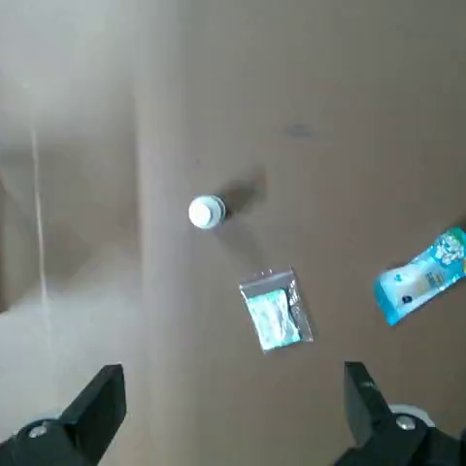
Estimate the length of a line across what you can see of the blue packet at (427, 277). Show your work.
Actual span ≈ 6.6 cm
Endpoints: (415, 258), (437, 293)
Apparent span = √((437 − 415)² + (293 − 258)²) = 41 px
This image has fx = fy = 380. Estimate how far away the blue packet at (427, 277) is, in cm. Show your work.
Depth = focal length × actual span / apparent span = 380 × 6.6 / 41 = 61.2 cm
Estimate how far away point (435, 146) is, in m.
0.567
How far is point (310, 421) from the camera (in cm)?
62.9
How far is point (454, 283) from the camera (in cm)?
59.0
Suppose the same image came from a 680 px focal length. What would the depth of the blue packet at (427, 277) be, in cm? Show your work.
Depth = focal length × actual span / apparent span = 680 × 6.6 / 41 = 109.5 cm
